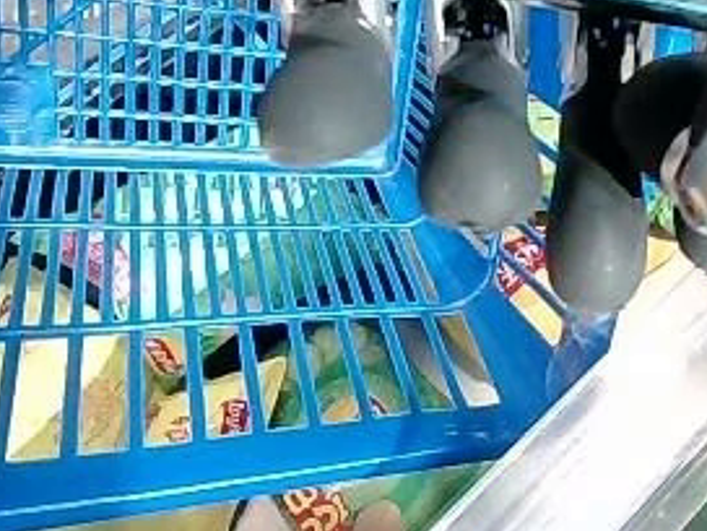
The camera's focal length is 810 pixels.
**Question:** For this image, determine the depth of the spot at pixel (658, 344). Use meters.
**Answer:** about 0.262 m

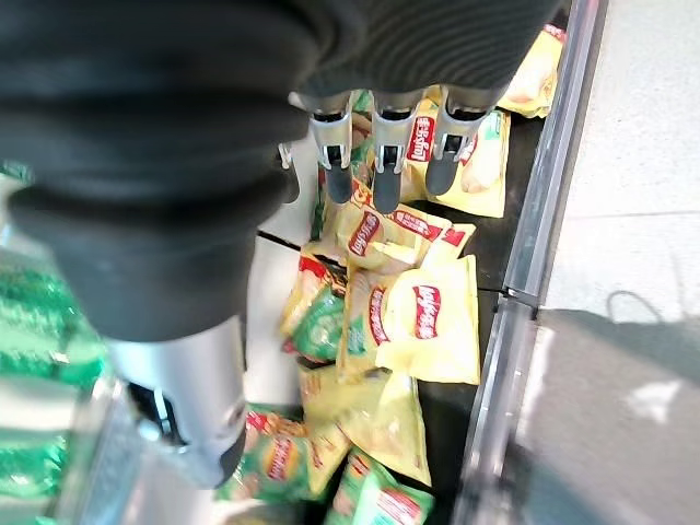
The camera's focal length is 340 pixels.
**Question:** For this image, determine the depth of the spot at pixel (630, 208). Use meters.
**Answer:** about 0.426 m

